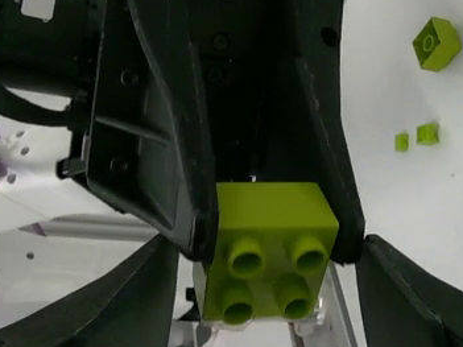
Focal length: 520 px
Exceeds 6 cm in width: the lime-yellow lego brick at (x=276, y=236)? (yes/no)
No.
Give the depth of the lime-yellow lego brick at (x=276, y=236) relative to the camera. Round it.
12 cm.
